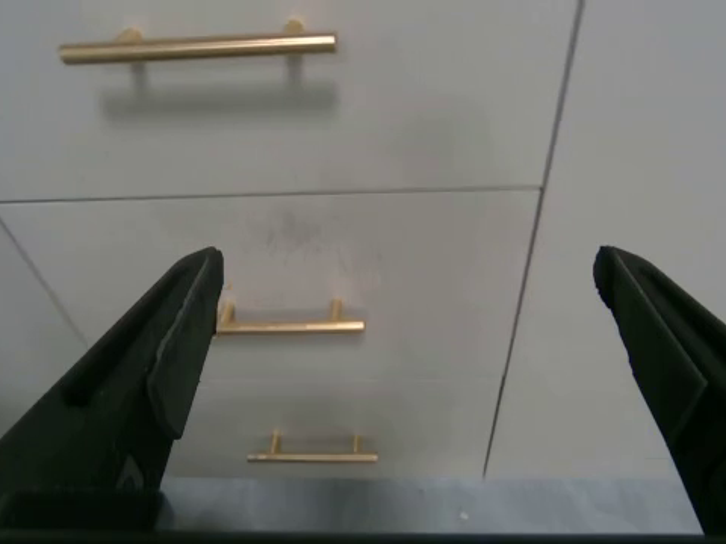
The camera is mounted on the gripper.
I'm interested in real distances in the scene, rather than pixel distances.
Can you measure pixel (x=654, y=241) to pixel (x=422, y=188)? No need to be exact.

0.17 m

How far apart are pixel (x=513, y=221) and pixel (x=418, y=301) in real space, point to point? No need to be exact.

0.10 m

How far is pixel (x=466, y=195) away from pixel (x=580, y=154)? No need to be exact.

0.07 m

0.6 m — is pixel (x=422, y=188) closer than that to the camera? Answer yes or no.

Yes

